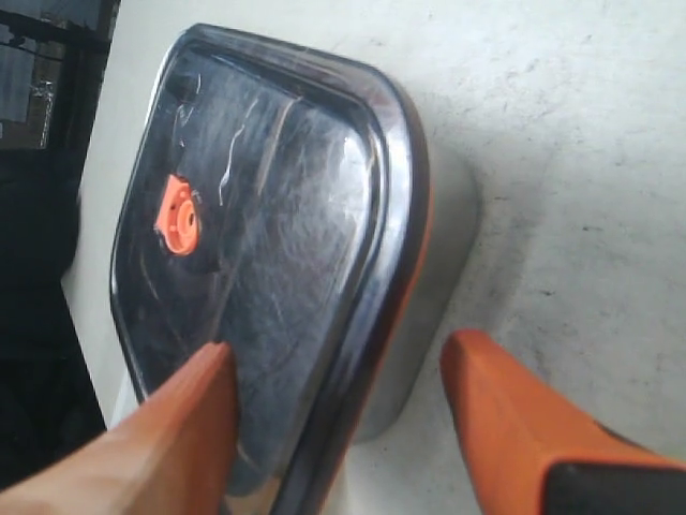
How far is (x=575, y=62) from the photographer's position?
17.1cm

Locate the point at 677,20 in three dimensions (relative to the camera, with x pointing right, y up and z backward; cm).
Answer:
(9.4, 6.0, -14.8)

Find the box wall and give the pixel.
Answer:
(445,247)

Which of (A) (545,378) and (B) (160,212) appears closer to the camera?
(A) (545,378)

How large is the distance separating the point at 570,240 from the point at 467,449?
0.093 meters

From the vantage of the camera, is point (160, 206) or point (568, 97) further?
point (160, 206)

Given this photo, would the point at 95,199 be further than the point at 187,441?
Yes

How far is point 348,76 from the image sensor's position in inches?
5.71

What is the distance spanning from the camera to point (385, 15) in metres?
0.253

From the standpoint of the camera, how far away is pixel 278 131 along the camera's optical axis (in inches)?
6.77

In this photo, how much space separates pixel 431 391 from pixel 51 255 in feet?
2.286

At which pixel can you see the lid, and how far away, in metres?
(267, 247), 0.165 metres

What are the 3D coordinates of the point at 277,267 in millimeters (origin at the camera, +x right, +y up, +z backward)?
(-20, -10, -159)

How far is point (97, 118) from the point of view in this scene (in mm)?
710

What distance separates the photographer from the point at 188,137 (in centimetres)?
23.7

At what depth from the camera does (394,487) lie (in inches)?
7.99

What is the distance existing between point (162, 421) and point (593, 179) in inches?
5.40

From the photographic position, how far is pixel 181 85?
0.255m

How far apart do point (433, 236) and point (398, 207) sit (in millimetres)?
59
